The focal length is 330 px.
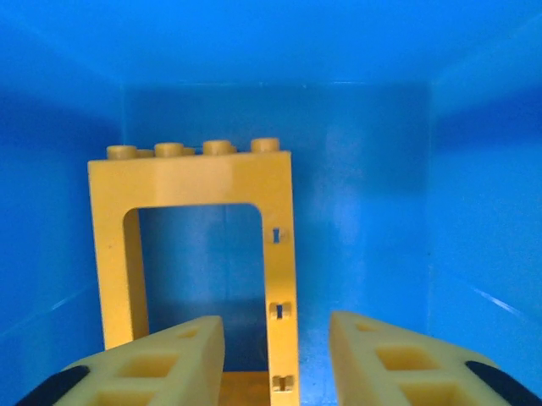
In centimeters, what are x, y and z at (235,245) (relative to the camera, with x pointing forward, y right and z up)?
(13.6, -1.5, -1.7)

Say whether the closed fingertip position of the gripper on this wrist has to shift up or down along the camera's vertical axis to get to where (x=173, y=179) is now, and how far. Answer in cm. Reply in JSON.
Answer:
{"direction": "up", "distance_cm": 4.3}

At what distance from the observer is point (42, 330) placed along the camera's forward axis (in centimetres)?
9.4

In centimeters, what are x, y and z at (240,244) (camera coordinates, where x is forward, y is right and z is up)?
(13.6, -1.3, -1.7)

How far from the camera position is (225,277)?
0.134 m

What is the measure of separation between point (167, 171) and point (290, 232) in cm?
4.3

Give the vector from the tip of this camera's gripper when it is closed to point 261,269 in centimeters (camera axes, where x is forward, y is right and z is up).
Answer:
(4.4, -0.6, 0.8)

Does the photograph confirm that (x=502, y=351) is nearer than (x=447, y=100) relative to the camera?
Yes

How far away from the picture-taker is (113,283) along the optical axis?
0.353 feet

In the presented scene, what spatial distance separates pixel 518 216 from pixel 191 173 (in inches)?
3.72

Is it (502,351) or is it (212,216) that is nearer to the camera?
(502,351)

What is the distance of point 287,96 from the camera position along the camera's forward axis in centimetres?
13.2

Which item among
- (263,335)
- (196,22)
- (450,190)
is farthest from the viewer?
(263,335)

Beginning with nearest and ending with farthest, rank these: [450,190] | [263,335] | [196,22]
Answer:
[196,22] < [450,190] < [263,335]

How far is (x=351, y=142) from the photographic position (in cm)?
13.2

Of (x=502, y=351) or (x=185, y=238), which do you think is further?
(x=185, y=238)

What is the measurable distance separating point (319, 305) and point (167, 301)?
0.064 meters

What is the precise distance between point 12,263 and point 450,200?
0.453ft

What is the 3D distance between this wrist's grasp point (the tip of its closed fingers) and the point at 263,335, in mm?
52

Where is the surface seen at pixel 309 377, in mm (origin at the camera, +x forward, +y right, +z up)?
(143, 16, -76)

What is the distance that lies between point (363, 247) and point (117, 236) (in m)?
0.094

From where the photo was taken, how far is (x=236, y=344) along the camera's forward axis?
0.140 meters

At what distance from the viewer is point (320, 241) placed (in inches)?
5.42

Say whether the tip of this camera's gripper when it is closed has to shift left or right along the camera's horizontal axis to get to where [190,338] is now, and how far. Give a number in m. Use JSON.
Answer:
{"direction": "left", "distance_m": 0.020}

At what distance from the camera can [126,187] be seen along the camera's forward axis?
0.337ft

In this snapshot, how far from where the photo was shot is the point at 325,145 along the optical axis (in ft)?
0.433

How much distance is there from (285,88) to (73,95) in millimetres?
75
